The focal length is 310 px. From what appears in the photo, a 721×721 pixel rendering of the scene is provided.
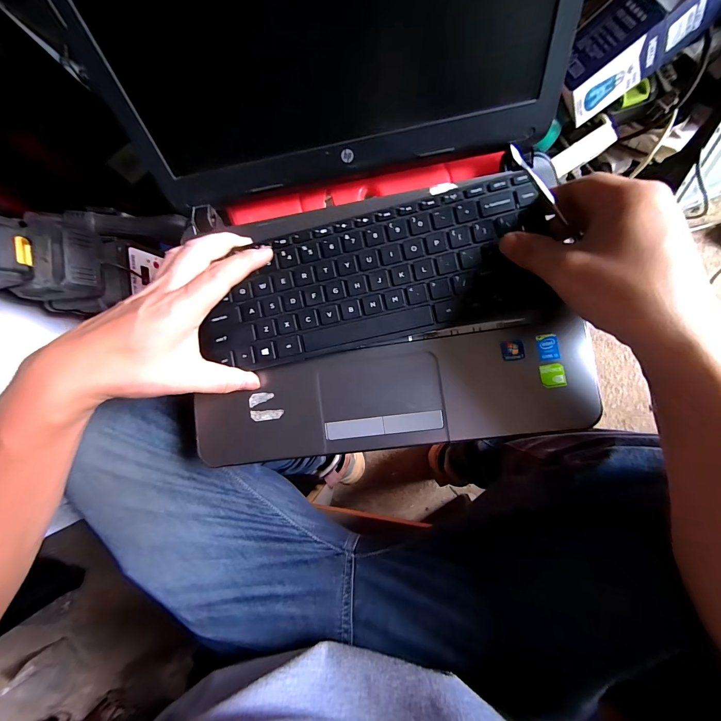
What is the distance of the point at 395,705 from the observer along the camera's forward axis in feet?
0.735

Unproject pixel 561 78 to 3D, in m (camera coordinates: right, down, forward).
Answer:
(0.148, -0.208, 0.226)

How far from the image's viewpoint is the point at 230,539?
1.051 ft

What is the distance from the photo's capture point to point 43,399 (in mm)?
190

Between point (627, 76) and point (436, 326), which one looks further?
point (627, 76)

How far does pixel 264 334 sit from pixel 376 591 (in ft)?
0.953

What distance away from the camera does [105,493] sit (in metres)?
0.282

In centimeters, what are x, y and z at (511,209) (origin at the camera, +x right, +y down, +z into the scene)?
(11.8, -11.9, 24.0)

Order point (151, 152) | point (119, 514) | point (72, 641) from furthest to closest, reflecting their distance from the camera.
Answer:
point (72, 641) → point (119, 514) → point (151, 152)

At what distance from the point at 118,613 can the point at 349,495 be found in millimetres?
631

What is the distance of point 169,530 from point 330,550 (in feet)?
0.558

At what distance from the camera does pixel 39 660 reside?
70.6cm

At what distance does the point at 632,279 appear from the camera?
0.545 feet

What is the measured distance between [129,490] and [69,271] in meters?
0.315

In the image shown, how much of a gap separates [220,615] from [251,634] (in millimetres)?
37

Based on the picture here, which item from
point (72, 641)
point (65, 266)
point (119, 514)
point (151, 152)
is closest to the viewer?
point (151, 152)

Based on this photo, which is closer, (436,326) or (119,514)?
(436,326)

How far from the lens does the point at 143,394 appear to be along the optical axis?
0.214 meters

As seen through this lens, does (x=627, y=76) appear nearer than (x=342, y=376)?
No

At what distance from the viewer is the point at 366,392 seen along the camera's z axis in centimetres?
26.8

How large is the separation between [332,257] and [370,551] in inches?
12.58

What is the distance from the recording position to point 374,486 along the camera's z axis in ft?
2.359

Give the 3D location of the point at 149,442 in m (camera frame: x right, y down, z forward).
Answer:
(-0.206, 0.080, 0.299)
